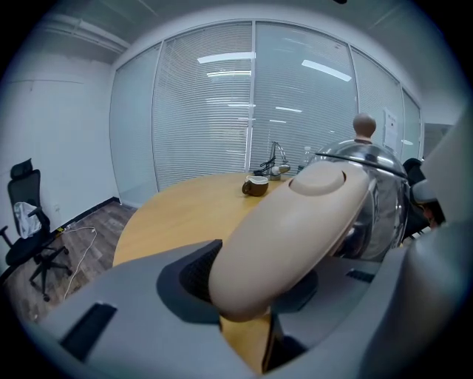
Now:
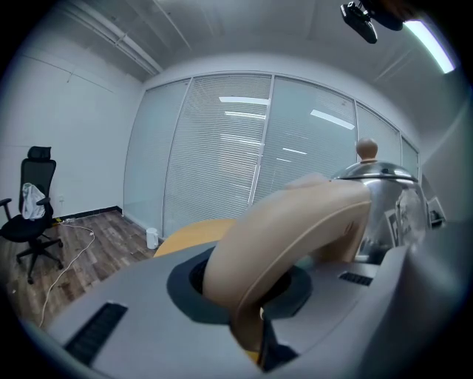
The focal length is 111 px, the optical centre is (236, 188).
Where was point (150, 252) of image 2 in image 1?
hidden
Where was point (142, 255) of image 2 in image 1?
hidden
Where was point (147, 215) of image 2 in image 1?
[143, 195]
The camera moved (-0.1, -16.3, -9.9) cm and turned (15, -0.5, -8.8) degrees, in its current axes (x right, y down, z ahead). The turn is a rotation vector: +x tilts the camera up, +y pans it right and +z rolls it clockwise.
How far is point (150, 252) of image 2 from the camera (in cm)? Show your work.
In image 1: hidden, so can't triangulate
Depth by eye ≈ 101.5 cm
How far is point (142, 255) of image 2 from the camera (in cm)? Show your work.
In image 1: hidden, so can't triangulate
Depth by eye ≈ 92.3 cm
